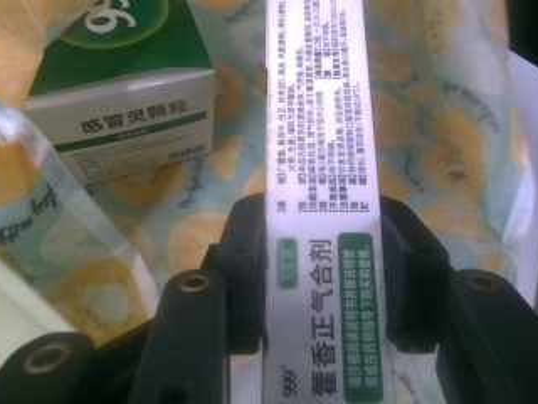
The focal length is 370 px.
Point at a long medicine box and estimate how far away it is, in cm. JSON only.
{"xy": [318, 169], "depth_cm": 8.5}
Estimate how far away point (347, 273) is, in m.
0.08
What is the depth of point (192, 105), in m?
0.18
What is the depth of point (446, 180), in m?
0.26
